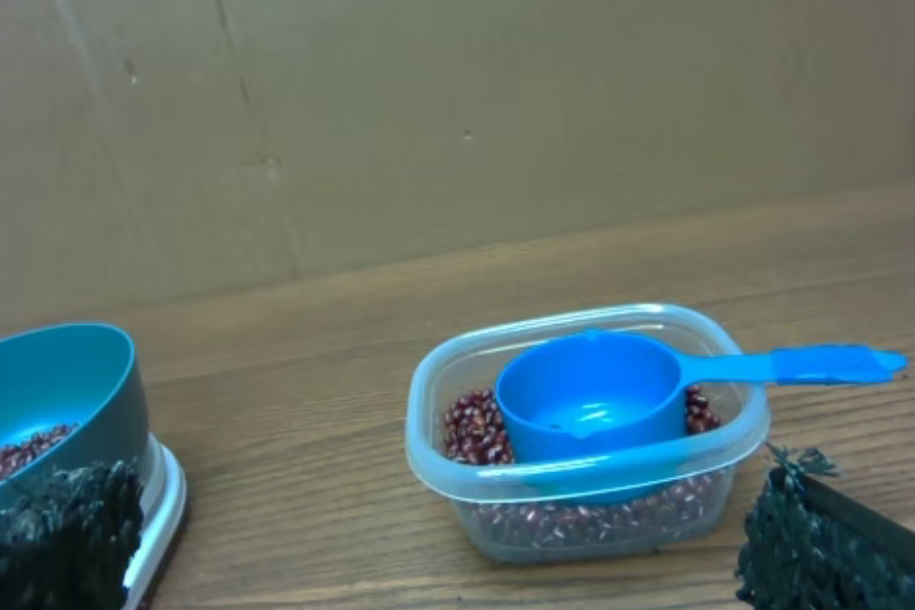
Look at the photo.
Q1. Still short of the scoop at x=588, y=388 after the jaws advance 0.3m straight ahead? Reply YES or NO.
A1. NO.

Q2. Estimate how much forward motion is left before the fingertips draw even with the bowl at x=53, y=377.
A2. 0.252m.

Q3. Does the end effector need a leftward or rightward shift to align with the scoop at x=588, y=388?
A3. Right.

